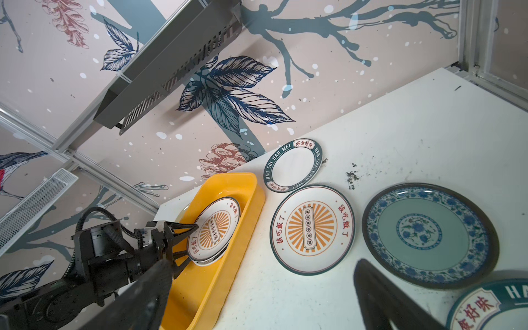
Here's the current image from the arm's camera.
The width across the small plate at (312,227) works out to 17.4 cm.
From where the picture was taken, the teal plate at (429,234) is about 27.5 cm away.
